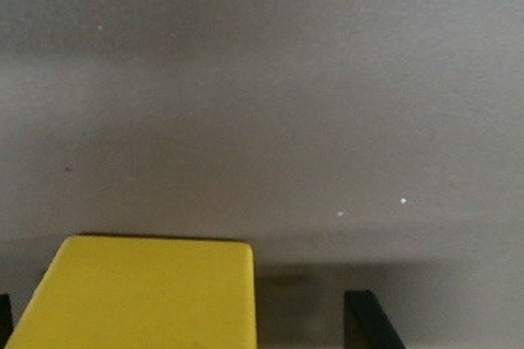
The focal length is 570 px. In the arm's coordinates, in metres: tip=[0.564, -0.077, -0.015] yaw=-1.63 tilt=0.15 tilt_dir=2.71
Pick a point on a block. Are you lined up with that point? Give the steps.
Block: at (133, 335)
Going straight down, the gripper lands at: (179, 307)
Gap right in the picture ≈ -0.004 m
Gap up in the picture ≈ 0.022 m (as if seen from straight overhead; perspective puts the point's pixel below the landing spot)
Picture right, in the arm's axes = (cos(yaw), sin(yaw)) = (cos(-1.63), sin(-1.63)) = (-0.059, -0.998)
Picture up, in the arm's axes = (-sin(yaw), cos(yaw)) = (0.998, -0.059)
Move = gap right × picture right + gap up × picture up = -0.004 × (-0.059, -0.998) + 0.022 × (0.998, -0.059) = (0.022, 0.003) m
Target = tip + move = (0.564, -0.077) + (0.022, 0.003) = (0.586, -0.074) m
Distance to move = √(0.022² + 0.003²) = 0.022 m
Lined up (within 0.02 m)? 0.022 ≥ 0.02, so no
